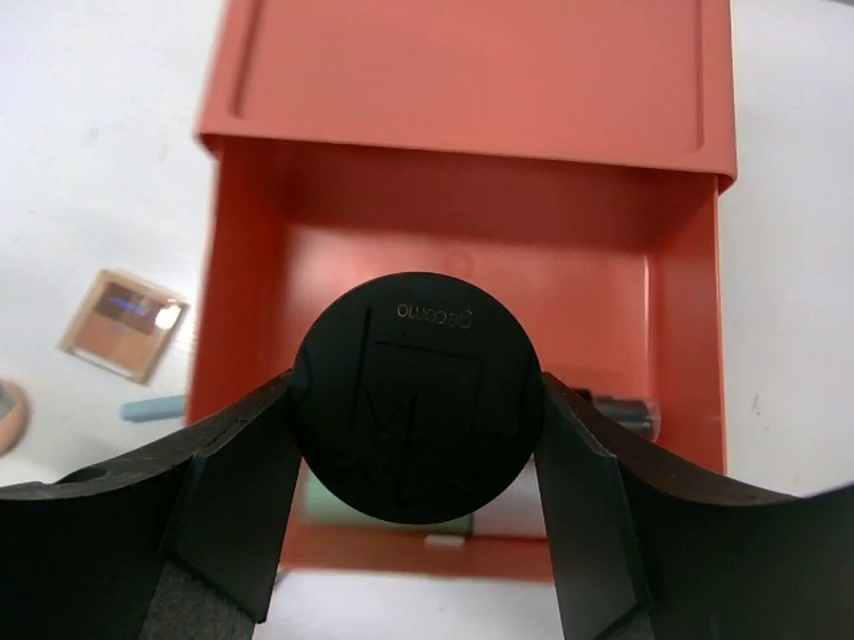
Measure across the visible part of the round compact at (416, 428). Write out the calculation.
Actual size ≈ 5.7 cm
Endpoints: (416, 274), (416, 523)
Size in pixels = 523 − 274 = 249 px
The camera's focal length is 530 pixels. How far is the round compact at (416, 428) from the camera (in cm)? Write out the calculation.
Distance = focal length × actual size / size in pixels = 530 × 5.7 / 249 = 12.1 cm
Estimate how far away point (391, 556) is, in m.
0.18
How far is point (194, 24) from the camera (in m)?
0.45
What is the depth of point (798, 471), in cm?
35.8
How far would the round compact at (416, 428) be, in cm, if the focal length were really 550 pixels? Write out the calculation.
Distance = focal length × actual size / size in pixels = 550 × 5.7 / 249 = 12.6 cm
